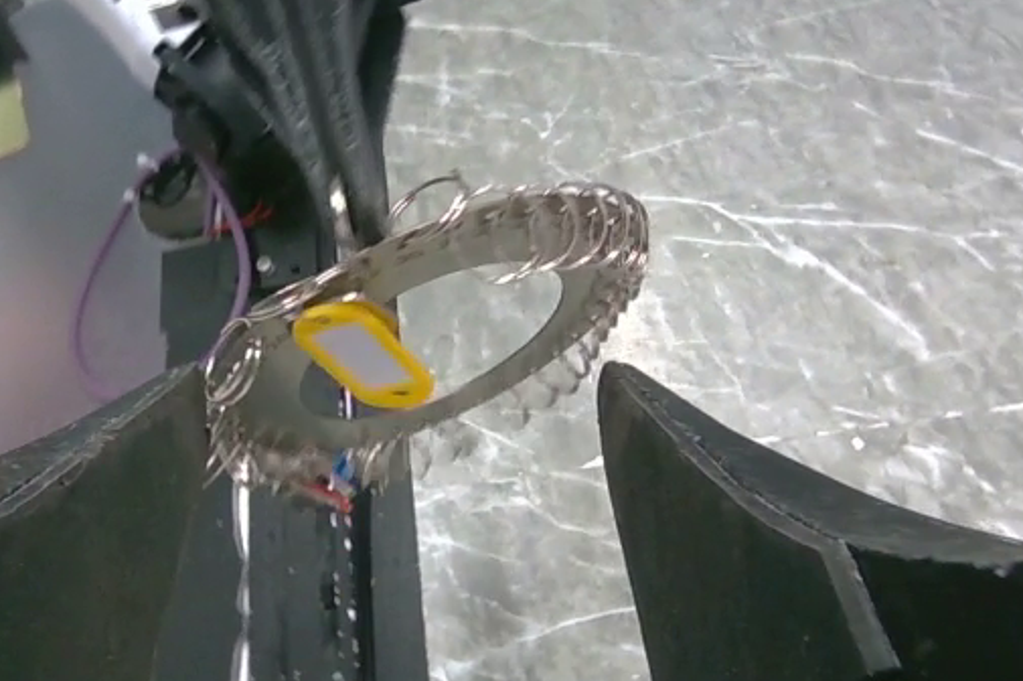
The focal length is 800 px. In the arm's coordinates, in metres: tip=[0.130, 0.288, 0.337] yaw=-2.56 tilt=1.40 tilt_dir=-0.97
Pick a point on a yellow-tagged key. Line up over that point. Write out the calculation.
Yellow-tagged key: pixel (347, 337)
Where the gripper would land: (513, 614)
Gap right in the picture ≈ -0.019 m
Gap up in the picture ≈ 0.026 m
Picture right, in the arm's axes = (cos(yaw), sin(yaw)) = (cos(-2.56), sin(-2.56)) = (-0.836, -0.549)
Picture up, in the arm's axes = (-sin(yaw), cos(yaw)) = (0.549, -0.836)
Move = gap right * picture right + gap up * picture up = -0.019 * (-0.836, -0.549) + 0.026 * (0.549, -0.836) = (0.030, -0.011) m
New position = tip + move = (0.130, 0.288) + (0.030, -0.011) = (0.160, 0.277) m
Length of the move = sqrt(0.030^2 + (-0.011)^2) = 0.032 m
Already lined up (within 0.02 m)? 0.032 >= 0.02, so no
